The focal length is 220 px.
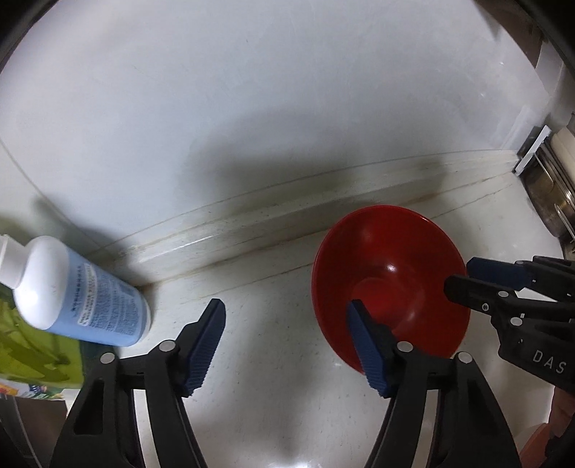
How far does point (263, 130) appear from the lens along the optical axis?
4.63 inches

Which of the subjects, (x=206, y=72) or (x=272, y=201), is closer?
(x=206, y=72)

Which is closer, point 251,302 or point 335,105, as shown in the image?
point 335,105

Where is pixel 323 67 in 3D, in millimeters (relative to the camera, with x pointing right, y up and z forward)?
(19, 88, 92)

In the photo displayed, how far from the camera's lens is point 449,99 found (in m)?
0.13

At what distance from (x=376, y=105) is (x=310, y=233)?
0.13 m

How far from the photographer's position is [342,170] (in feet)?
0.56

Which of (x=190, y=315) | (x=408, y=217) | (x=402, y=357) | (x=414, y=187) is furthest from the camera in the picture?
(x=414, y=187)

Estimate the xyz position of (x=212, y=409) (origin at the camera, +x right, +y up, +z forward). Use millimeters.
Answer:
(-60, -139, 129)

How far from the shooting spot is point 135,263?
0.495ft

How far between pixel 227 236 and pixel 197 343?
4.09 inches

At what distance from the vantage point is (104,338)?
0.11m

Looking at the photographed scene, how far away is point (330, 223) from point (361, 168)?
0.195 feet

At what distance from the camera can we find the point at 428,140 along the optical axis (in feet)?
0.55

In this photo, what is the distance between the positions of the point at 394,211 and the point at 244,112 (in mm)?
119

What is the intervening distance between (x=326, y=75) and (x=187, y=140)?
0.270 ft

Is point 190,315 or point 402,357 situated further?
point 190,315

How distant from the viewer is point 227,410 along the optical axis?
0.424ft

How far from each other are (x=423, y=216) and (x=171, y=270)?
8.34 inches

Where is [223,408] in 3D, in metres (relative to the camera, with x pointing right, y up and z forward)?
(-0.050, -0.136, 0.130)

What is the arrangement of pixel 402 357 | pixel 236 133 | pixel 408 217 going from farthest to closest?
pixel 408 217 > pixel 236 133 > pixel 402 357

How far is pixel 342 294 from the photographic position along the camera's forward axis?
0.16 meters

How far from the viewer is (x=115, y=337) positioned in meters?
0.12
